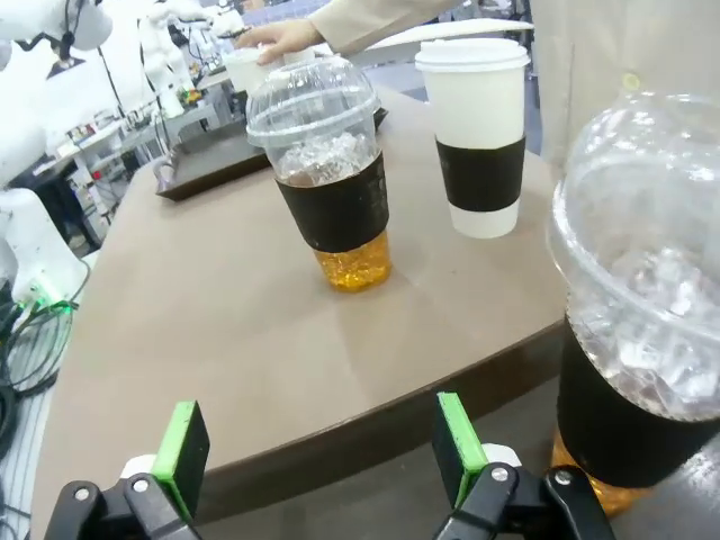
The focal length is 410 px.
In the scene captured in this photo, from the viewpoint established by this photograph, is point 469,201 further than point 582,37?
No

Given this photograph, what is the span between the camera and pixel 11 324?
57.3 cm

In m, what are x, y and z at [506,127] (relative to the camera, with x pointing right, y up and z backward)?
(0.112, 0.116, -0.283)

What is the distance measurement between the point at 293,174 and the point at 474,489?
0.227 metres

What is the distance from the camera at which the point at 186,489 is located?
3.59 inches

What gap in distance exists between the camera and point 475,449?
0.309 feet

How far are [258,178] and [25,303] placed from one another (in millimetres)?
592

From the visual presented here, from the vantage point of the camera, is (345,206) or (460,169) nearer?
(345,206)

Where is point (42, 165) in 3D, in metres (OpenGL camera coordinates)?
(-1.902, 0.682, -1.829)

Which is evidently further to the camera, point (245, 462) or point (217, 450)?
point (217, 450)

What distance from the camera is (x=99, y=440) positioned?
0.254 m

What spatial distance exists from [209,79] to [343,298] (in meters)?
2.417

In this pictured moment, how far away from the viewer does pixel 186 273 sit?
41.1 centimetres

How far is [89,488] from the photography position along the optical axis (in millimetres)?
73

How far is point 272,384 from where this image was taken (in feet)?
0.892

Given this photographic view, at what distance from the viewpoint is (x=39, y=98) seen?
1.592 m

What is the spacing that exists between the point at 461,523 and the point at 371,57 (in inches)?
78.86
